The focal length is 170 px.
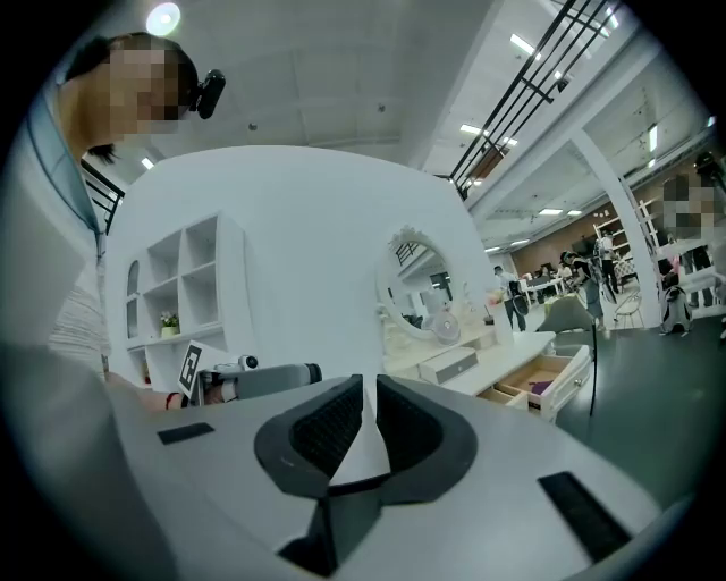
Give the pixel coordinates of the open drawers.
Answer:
(546, 381)

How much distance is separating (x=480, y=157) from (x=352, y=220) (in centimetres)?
355.5

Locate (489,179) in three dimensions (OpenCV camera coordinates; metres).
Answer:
(2.191, -1.980, 2.335)

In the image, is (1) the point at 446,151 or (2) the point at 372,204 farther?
(1) the point at 446,151

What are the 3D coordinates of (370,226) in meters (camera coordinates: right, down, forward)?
(0.031, -0.430, 1.090)

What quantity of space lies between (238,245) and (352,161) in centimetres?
108.1

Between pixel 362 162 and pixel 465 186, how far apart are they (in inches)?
130.03

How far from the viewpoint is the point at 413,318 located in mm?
1025

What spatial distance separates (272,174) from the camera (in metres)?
1.108

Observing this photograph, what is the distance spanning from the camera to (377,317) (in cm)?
97.8

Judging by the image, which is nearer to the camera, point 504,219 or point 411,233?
point 411,233

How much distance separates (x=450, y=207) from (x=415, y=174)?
414 millimetres

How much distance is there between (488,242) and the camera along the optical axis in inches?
182.53

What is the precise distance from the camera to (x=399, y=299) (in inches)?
41.36

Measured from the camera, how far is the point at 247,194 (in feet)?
3.423

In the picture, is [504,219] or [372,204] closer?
[372,204]

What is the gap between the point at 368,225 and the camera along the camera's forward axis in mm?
1091

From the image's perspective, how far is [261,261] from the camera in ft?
3.181
